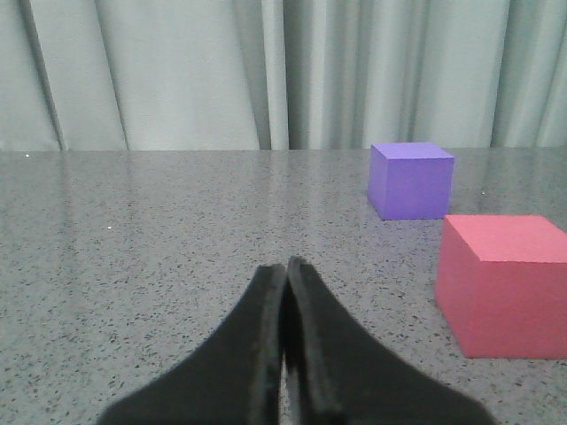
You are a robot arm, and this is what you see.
Give your best guess for how wide the purple cube at (x=410, y=181) is.
[A] 8 cm [B] 15 cm
[A] 8 cm

depth of the purple cube at (x=410, y=181)
[A] 20 cm [B] 39 cm
[B] 39 cm

depth from camera for the dusty pink-red foam cube at (x=500, y=287)
[A] 15 cm [B] 22 cm
[B] 22 cm

